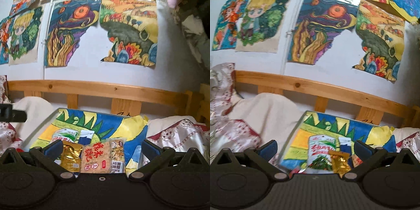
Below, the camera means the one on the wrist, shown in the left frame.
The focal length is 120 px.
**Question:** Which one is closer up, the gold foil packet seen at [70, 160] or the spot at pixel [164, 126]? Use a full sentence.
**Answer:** Looking at the gold foil packet seen at [70, 160] and the spot at pixel [164, 126], what sits nearer the lens is the gold foil packet seen at [70, 160].

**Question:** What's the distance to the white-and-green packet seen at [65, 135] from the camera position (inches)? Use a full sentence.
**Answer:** The depth of the white-and-green packet seen at [65, 135] is 14.4 in.

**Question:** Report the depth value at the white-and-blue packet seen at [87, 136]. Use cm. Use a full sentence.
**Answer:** Measured from the camera, the white-and-blue packet seen at [87, 136] is 36.6 cm away.

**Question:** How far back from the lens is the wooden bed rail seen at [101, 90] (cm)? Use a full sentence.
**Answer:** The depth of the wooden bed rail seen at [101, 90] is 46.5 cm.

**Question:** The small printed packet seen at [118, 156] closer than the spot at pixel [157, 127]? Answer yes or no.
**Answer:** yes

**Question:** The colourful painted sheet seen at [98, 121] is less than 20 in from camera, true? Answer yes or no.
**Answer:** yes

